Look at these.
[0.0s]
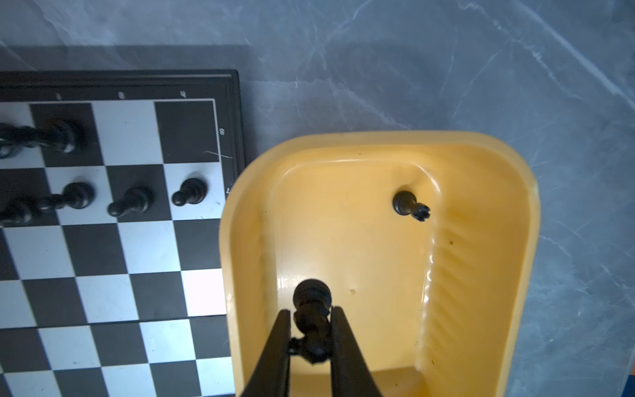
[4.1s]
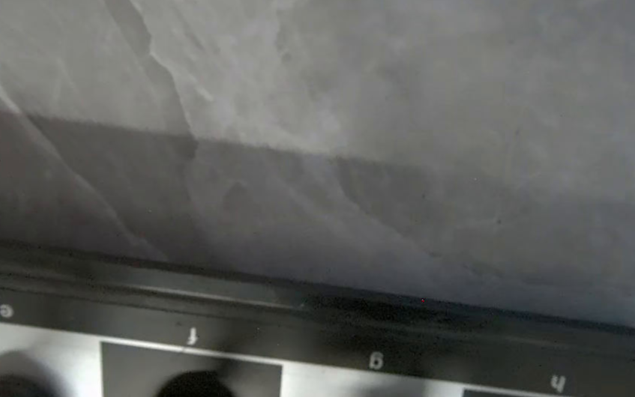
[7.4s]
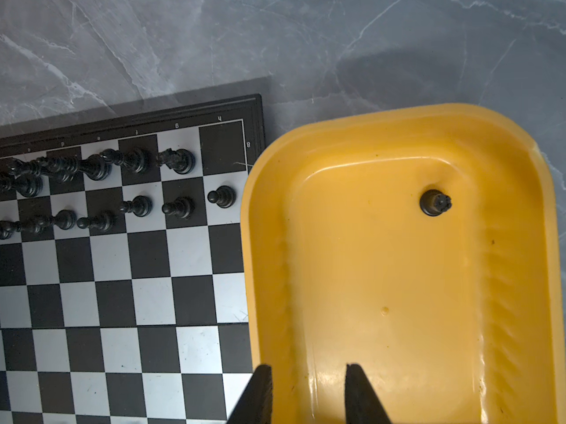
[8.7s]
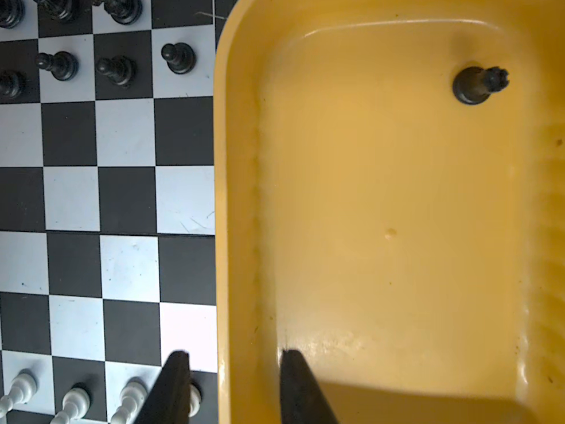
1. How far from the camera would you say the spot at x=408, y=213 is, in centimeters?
22.0
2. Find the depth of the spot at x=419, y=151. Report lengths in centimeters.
21.3
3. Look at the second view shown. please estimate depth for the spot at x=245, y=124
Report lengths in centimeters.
10.9
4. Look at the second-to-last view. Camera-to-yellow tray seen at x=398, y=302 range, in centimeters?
21.3
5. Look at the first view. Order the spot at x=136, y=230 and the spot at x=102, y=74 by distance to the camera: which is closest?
spot at x=102, y=74
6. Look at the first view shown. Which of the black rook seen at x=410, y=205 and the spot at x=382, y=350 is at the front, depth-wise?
black rook seen at x=410, y=205
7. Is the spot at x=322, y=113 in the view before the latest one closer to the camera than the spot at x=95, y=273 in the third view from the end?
no
